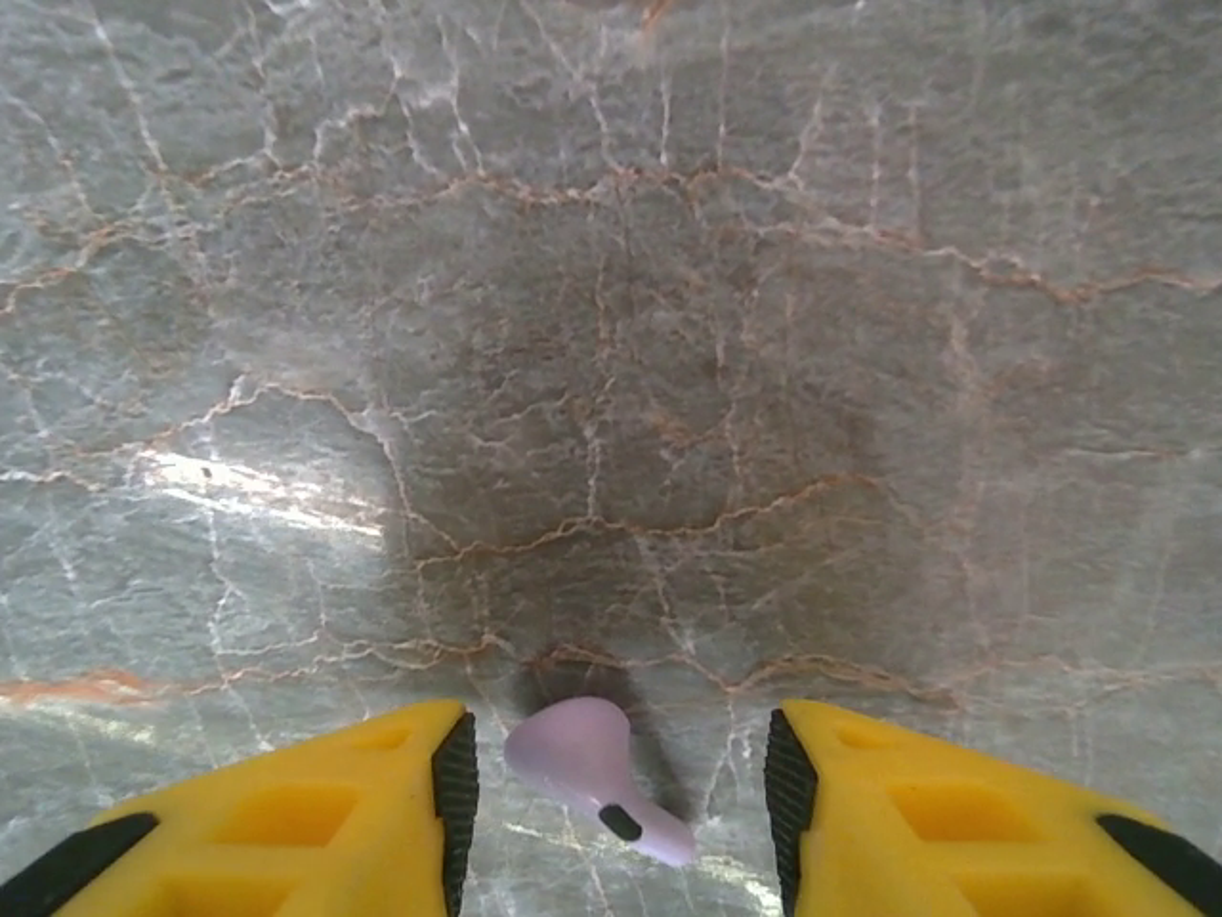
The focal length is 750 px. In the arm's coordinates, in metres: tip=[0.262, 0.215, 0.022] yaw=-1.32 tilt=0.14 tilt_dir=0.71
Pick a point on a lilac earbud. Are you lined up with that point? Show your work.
Lilac earbud: at (569, 742)
Going straight down, the gripper lands at: (621, 733)
Error right in the image: about -0.006 m
Error up in the image: about 0.001 m
Image right, in the arm's axes = (cos(yaw), sin(yaw)) = (cos(-1.32), sin(-1.32)) = (0.248, -0.969)
Image up, in the arm's axes = (-sin(yaw), cos(yaw)) = (0.969, 0.248)
Move = error right * image right + error up * image up = -0.006 * (0.248, -0.969) + 0.001 * (0.969, 0.248) = (-0.001, 0.006) m
New position = tip + move = (0.262, 0.215) + (-0.001, 0.006) = (0.261, 0.221) m
Length of the move = sqrt((-0.001)^2 + 0.006^2) = 0.006 m
Lined up (within 0.02 m)? 0.006 < 0.02, so yes
